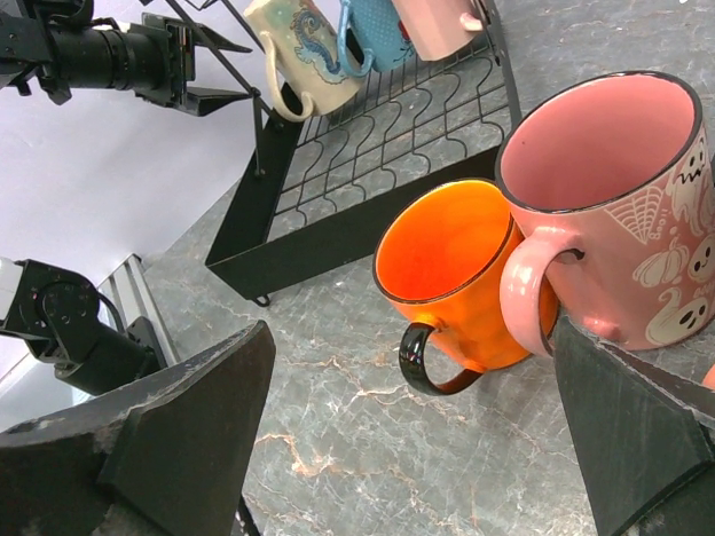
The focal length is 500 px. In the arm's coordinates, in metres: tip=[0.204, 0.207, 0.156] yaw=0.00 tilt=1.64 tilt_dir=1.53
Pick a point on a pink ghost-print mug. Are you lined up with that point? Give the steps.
Pink ghost-print mug: pixel (603, 159)
Where the gripper would land, going straight down: (559, 492)
Gap right in the image ≈ 0.074 m
Gap up in the image ≈ 0.129 m
Image right, in the arm's axes = (cos(yaw), sin(yaw)) = (cos(0.00), sin(0.00)) = (1.000, 0.000)
Image up, in the arm's axes = (-sin(yaw), cos(yaw)) = (0.000, 1.000)
Move = gap right * image right + gap up * image up = 0.074 * (1.000, 0.000) + 0.129 * (0.000, 1.000) = (0.074, 0.129) m
Goal = tip + move = (0.204, 0.207) + (0.074, 0.129) = (0.278, 0.336) m
Length of the move = sqrt(0.074^2 + 0.129^2) = 0.149 m
Lined up (within 0.02 m)? 0.149 >= 0.02, so no
